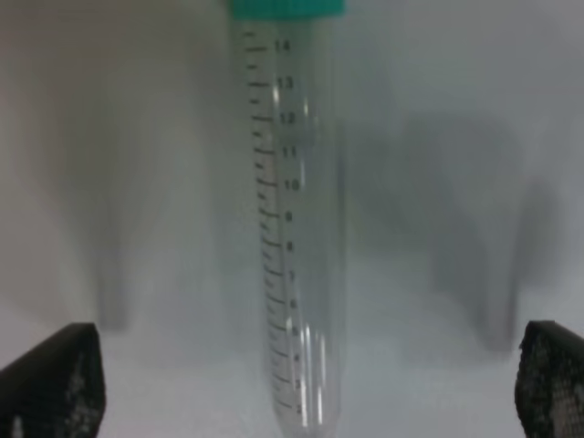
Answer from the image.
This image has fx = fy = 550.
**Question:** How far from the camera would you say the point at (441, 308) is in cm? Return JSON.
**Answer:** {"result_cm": 12.0}

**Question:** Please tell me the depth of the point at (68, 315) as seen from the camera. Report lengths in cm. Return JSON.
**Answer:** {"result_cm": 12.4}

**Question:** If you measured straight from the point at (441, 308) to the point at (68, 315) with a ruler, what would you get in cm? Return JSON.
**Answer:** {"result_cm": 8.2}

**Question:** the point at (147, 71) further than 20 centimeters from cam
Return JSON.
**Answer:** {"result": false}

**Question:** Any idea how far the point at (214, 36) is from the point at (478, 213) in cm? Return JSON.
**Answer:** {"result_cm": 6.4}

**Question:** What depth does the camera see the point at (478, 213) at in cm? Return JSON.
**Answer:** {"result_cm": 11.4}

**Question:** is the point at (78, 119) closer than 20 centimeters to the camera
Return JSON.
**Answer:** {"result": true}

